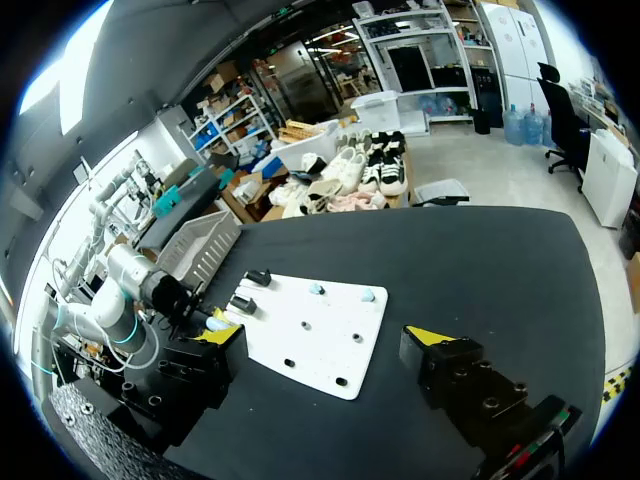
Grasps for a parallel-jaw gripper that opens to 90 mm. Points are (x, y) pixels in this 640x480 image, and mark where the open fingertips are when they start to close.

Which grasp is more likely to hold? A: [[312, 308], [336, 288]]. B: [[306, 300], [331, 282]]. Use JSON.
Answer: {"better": "B", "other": "misses"}

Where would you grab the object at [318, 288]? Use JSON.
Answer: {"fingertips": [[307, 301], [330, 282]]}

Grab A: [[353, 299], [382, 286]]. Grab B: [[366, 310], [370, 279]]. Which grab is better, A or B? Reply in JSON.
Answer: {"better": "A", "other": "slips"}

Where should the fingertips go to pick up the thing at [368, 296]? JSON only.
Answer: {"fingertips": [[356, 297], [381, 290]]}

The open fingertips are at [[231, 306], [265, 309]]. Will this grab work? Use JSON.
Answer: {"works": true}

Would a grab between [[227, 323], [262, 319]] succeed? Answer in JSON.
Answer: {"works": false, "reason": "misses"}

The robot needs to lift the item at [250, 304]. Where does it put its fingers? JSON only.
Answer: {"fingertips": [[241, 322], [254, 293]]}

